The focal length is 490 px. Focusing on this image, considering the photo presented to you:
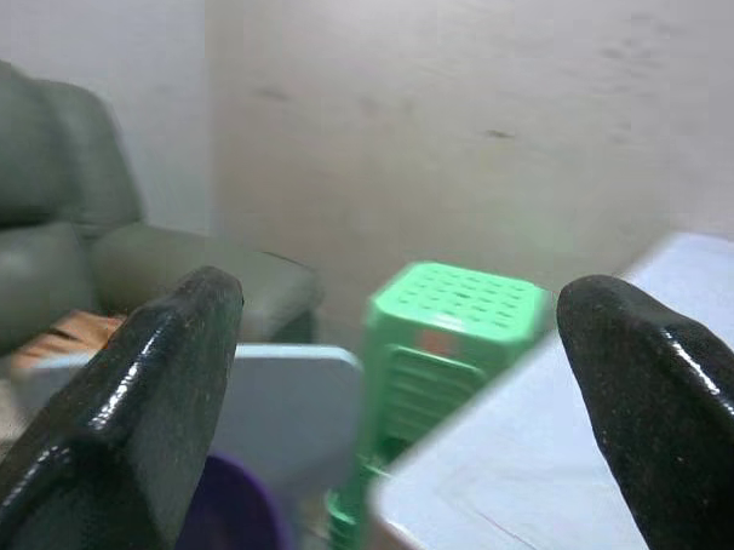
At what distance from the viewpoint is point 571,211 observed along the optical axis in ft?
2.939

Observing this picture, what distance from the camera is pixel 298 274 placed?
92.1cm

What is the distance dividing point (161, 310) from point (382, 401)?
0.790 meters

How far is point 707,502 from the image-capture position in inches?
2.49

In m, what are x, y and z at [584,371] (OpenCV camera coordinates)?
(0.040, 0.018, 0.092)

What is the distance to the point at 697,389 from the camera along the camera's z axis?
0.209 ft

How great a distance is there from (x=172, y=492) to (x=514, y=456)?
238 mm

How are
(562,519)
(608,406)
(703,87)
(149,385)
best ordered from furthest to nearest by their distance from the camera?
(703,87), (562,519), (608,406), (149,385)

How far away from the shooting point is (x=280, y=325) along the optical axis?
843 millimetres

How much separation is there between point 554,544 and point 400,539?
0.223 ft

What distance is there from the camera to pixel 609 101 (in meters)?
0.830

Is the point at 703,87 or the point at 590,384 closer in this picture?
the point at 590,384

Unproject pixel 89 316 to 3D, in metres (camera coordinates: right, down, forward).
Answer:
(-0.537, 0.080, 0.937)

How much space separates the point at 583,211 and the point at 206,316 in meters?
0.914

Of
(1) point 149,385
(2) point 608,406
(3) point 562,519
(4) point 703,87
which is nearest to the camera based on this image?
(1) point 149,385

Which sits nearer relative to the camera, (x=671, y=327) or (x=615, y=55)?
(x=671, y=327)

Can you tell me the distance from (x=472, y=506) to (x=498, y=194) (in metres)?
0.810

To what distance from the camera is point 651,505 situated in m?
0.073

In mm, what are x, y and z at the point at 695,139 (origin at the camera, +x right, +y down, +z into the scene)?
(535, -220, 798)

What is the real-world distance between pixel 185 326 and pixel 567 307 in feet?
0.233

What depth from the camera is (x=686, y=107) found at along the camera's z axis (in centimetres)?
79.5

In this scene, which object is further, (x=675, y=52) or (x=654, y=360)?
(x=675, y=52)

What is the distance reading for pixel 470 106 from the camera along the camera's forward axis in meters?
0.962
